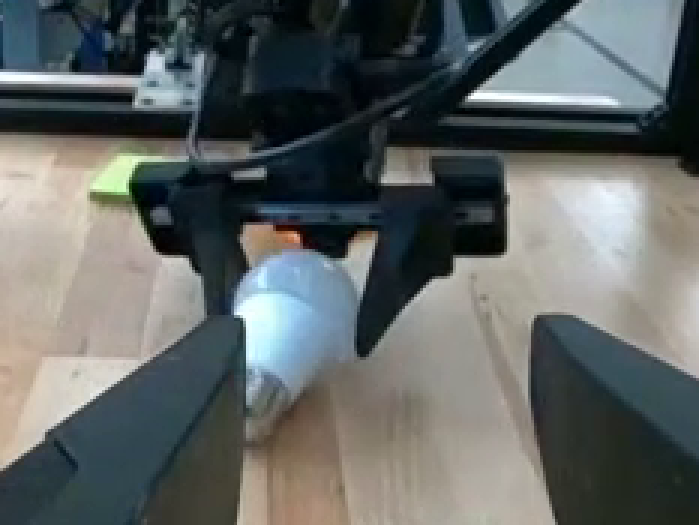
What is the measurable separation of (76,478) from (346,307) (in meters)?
0.354

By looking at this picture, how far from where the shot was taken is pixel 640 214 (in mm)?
677

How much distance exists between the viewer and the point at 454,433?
1.381 feet

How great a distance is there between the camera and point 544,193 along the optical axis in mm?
701

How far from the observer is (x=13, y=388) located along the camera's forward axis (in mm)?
428

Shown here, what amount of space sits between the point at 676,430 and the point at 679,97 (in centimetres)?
75.2

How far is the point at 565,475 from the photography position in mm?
98

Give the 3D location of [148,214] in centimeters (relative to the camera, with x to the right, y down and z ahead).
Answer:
(-9.8, -2.4, 46.8)

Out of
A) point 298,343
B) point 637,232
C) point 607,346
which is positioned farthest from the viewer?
point 637,232

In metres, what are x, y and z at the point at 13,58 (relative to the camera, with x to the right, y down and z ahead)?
(-0.791, -0.481, 2.228)

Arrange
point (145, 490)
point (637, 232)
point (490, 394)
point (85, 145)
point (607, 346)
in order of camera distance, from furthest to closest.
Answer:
point (85, 145)
point (637, 232)
point (490, 394)
point (607, 346)
point (145, 490)

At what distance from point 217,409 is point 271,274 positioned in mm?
339

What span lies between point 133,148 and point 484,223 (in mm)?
367

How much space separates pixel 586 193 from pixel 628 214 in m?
0.042

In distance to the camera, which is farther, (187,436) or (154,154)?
(154,154)

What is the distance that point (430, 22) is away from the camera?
0.459m

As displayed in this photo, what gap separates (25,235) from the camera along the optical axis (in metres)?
0.573

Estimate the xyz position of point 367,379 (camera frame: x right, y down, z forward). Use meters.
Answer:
(0.008, 0.053, 0.456)

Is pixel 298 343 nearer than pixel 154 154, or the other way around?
pixel 298 343

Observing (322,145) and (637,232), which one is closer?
(322,145)

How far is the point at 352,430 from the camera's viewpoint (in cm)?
41.8

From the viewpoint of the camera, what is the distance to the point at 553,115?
0.813 metres
